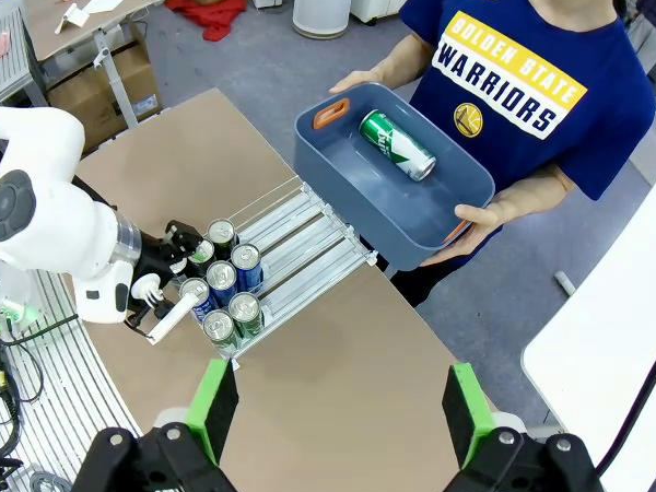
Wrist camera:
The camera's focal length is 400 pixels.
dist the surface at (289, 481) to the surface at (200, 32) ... 3.083 metres
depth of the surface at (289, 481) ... 0.645 metres
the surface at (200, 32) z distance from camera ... 2.700 metres
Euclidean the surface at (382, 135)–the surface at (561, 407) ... 0.569 metres
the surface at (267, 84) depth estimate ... 2.373 metres
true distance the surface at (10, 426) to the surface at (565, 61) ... 1.376 metres
